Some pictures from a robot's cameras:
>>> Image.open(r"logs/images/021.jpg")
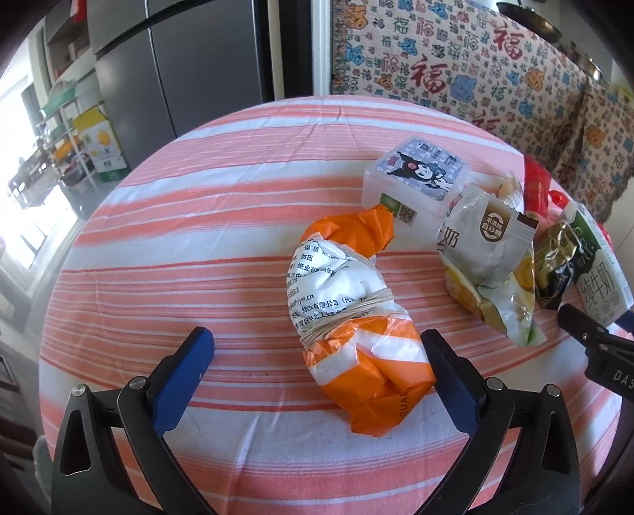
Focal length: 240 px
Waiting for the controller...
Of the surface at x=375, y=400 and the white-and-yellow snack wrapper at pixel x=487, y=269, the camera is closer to the surface at x=375, y=400.
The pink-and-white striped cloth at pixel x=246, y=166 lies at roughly 20.4 centimetres from the camera.
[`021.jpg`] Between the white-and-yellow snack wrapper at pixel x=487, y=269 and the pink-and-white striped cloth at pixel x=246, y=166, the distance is 20.2 centimetres.
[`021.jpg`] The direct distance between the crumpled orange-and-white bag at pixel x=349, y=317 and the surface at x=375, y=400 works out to 3.2 centimetres.
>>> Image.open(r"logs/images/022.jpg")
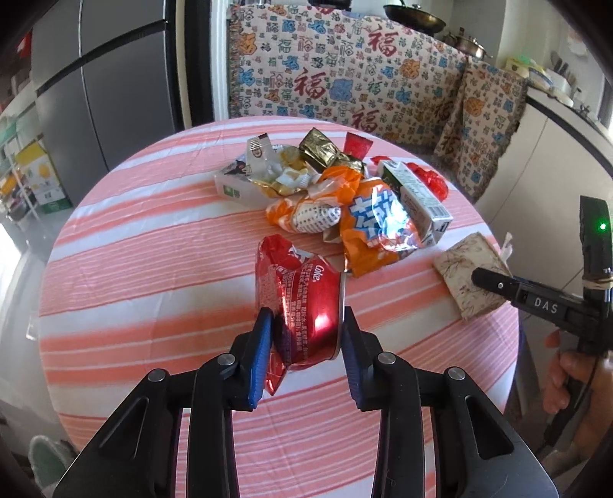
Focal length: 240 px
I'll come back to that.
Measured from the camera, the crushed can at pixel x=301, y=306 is 10.3 centimetres away.
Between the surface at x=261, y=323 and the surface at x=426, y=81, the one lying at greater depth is the surface at x=426, y=81.
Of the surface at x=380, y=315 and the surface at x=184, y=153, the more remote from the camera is the surface at x=184, y=153.
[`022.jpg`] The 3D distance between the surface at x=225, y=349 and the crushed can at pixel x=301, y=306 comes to 9.4 centimetres.
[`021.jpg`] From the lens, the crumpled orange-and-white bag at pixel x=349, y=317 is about 8.4 centimetres away.
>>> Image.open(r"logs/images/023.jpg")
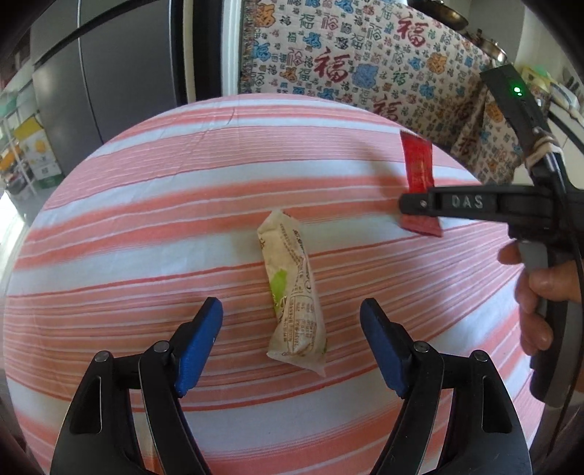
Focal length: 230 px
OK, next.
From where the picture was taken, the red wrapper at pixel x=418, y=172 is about 18.3 centimetres away.
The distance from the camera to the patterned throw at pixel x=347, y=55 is 54.3 centimetres.
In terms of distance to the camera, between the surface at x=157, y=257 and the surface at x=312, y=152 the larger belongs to the surface at x=312, y=152.
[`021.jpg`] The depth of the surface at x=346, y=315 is 8.5 centimetres.
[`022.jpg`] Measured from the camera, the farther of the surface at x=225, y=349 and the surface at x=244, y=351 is the surface at x=225, y=349.
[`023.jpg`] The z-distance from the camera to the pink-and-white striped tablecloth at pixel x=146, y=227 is 14.7 centimetres.
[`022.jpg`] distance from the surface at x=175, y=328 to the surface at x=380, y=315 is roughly 17.0 centimetres
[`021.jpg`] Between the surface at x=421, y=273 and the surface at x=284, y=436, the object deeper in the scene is the surface at x=421, y=273.
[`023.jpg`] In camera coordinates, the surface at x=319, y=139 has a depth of 24.8 centimetres.
